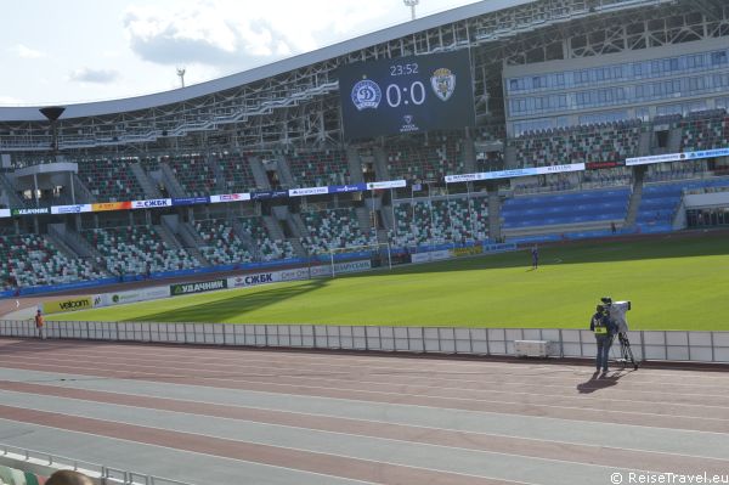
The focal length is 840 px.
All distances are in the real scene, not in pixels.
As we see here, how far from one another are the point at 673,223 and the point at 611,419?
67248mm

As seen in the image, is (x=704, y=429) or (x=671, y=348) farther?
(x=671, y=348)

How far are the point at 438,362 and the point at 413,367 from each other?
3.03 feet

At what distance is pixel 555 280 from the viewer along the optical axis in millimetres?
47656

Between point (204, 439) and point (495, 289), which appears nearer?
point (204, 439)

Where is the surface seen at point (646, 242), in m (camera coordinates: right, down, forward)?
(23.85, 0.00, 70.69)

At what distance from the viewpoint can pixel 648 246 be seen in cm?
6662

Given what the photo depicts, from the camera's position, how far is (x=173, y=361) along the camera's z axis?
32.1 metres

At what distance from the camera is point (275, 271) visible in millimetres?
71375

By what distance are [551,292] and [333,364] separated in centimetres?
1740

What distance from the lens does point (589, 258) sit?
201 feet

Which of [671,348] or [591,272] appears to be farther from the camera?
[591,272]

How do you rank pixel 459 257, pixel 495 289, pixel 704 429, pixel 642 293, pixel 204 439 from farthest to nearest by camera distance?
pixel 459 257, pixel 495 289, pixel 642 293, pixel 204 439, pixel 704 429

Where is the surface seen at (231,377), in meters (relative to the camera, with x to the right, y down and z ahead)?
(-4.32, 4.37, 27.16)

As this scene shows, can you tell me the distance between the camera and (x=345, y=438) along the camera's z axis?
59.6ft

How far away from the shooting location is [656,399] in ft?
61.8

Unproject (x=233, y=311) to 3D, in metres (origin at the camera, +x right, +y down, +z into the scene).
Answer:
(-7.47, 3.96, 47.88)

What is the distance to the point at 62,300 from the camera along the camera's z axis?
56688mm

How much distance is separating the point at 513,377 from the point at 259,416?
6943 millimetres

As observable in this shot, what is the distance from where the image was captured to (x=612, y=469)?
46.7ft

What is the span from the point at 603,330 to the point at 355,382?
7.18 metres

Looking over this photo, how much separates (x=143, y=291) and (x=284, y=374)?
37337 millimetres

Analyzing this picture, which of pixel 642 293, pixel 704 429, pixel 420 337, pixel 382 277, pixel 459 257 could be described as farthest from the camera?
pixel 459 257
